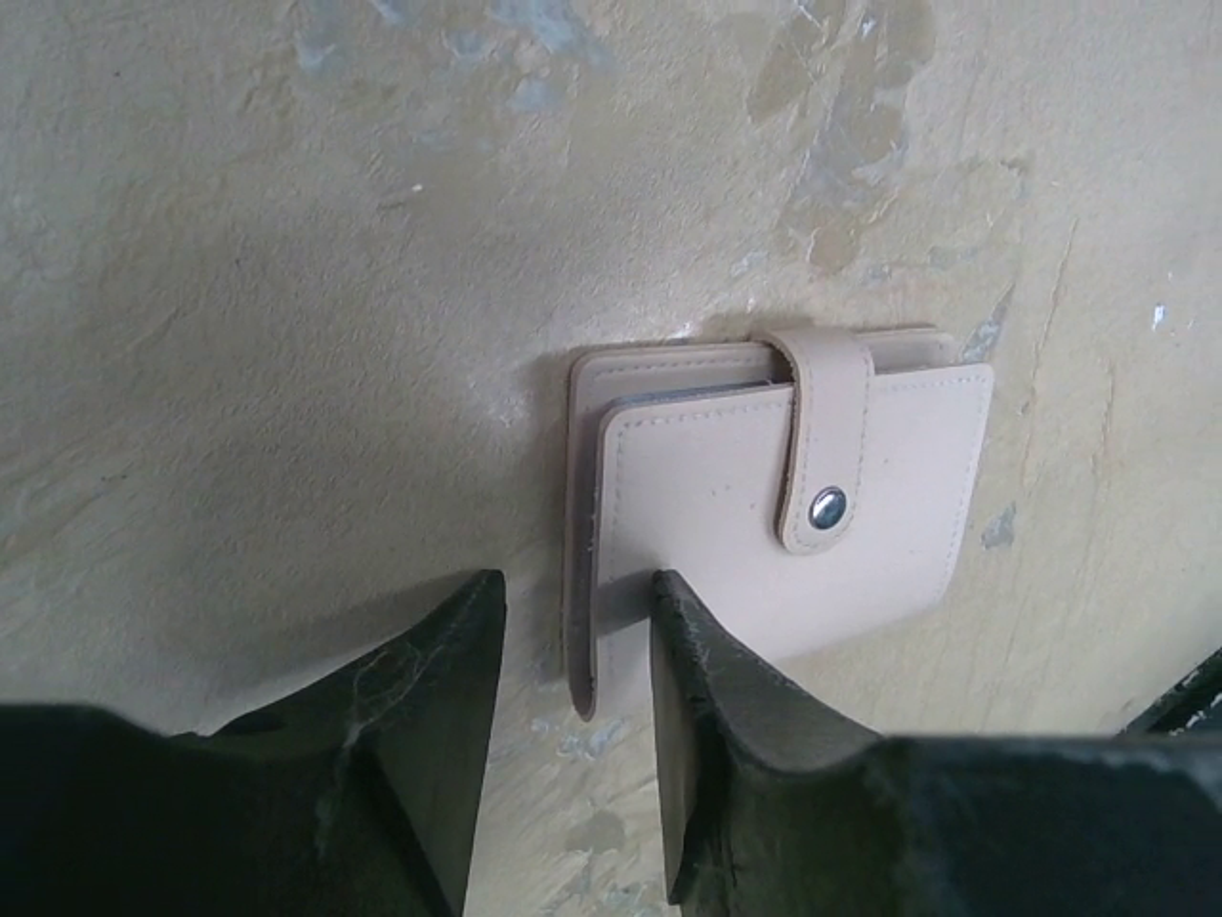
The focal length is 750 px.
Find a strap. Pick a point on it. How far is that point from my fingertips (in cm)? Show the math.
Where the fingertips would meet: pixel (579, 590), depth: about 14.8 cm
Strap: pixel (833, 363), depth: about 15.1 cm
Forward = object depth - fingertip depth = 15.1 - 14.8 = 0.3 cm
Right of the fingertips: about 5.1 cm
Down from the fingertips: about -4.5 cm
Distance = sqrt(forward^2 + right^2 + down^2) = sqrt(0.3^2 + 5.1^2 + (-4.5)^2) = 6.8 cm
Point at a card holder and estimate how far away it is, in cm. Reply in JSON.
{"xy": [791, 467], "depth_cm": 15.1}
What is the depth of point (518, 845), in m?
0.185
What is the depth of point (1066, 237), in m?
0.201
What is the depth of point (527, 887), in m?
0.193
